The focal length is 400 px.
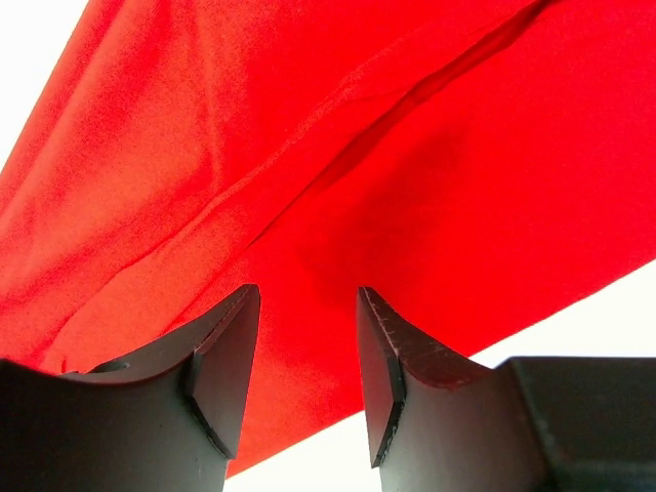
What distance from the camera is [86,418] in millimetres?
50

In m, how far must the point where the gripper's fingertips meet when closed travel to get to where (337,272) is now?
0.04

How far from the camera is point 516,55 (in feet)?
0.45

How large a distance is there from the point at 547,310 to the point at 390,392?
14.4cm

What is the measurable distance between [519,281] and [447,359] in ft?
0.40

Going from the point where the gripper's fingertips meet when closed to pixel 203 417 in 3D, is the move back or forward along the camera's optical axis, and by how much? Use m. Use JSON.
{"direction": "back", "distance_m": 0.062}

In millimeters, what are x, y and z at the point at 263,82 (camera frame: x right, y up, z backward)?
(-21, 62, -148)

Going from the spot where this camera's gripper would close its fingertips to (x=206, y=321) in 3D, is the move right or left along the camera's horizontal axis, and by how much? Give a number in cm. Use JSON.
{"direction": "left", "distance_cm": 2.4}

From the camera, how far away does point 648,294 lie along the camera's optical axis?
184mm

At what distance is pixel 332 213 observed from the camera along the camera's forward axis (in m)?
0.17

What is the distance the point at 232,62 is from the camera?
0.475 ft

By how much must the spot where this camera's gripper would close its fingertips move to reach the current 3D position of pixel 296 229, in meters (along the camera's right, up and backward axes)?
(-0.005, 0.026, -0.029)

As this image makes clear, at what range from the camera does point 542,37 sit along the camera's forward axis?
0.13 m

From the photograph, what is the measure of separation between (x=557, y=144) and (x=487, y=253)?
5.2cm

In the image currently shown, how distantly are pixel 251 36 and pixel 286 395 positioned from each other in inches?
7.37

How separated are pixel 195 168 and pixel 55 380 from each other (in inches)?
5.37

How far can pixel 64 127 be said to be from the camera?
0.522ft

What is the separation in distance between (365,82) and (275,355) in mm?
147

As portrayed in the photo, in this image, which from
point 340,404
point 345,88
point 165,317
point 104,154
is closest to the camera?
point 345,88

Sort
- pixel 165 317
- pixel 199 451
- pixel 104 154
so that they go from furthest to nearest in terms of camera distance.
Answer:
pixel 165 317, pixel 104 154, pixel 199 451

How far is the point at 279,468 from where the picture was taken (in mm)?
281

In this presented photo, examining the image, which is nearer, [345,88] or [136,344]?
[345,88]

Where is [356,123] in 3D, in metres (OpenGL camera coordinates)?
(0.013, 0.046, -0.148)

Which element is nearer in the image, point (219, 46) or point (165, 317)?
point (219, 46)

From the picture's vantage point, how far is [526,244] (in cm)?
17.4

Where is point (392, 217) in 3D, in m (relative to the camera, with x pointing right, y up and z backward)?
(0.031, 0.014, -0.173)

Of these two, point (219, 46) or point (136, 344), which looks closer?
point (219, 46)
